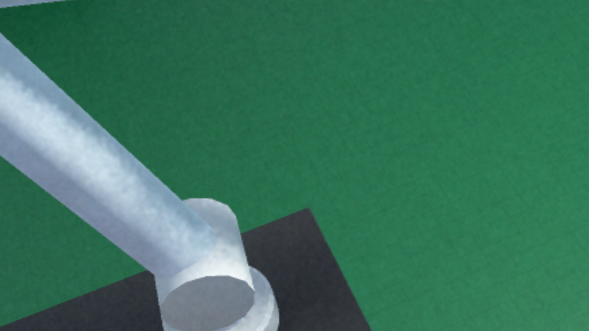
[request] Estimate depth: the point at [397, 223].
A: 3.4 feet
B: 2.0 feet
C: 5.6 feet
D: 1.2 feet
[reply] C
[request] Camera-to-point at [44, 87] range?
A: 2.0 feet
B: 0.8 feet
C: 1.3 feet
D: 3.3 feet
[reply] A
[request] distance camera the point at [326, 3]
A: 15.2 feet
B: 32.9 feet
C: 7.1 feet
D: 70.9 feet
[reply] C
